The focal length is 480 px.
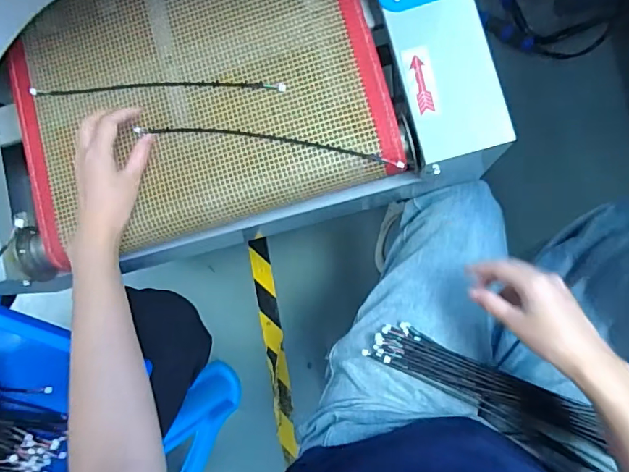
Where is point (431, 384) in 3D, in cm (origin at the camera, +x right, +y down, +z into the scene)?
(12.5, 16.0, 51.4)

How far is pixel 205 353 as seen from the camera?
641 millimetres

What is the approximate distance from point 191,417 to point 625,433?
804mm

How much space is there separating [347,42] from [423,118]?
0.370 feet

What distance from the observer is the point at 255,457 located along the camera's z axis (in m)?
1.16

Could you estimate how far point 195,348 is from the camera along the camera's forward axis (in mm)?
627

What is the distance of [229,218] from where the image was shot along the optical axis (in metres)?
0.51

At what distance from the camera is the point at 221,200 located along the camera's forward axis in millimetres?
505

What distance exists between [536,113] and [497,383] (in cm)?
73.8

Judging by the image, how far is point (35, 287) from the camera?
54.7cm

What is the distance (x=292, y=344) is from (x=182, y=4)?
0.72 m

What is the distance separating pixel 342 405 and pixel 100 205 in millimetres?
322

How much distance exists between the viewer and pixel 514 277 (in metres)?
0.41

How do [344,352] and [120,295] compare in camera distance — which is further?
[344,352]

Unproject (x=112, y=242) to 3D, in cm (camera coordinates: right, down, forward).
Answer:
(-18.3, 0.6, 43.2)

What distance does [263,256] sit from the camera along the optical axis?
3.505 ft

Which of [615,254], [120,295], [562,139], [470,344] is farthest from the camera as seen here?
[562,139]

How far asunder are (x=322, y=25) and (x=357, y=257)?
609 millimetres

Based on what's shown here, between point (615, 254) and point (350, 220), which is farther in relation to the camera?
point (350, 220)

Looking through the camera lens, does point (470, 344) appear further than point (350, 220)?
No

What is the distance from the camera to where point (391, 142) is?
46.7 centimetres

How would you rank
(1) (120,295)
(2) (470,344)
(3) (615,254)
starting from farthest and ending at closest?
1. (2) (470,344)
2. (3) (615,254)
3. (1) (120,295)

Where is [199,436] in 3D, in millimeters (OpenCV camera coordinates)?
(-227, 395, 942)
